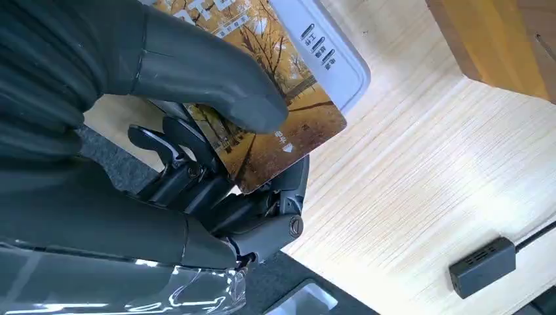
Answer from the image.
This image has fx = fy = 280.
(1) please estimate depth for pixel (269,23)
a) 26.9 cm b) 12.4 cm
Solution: b
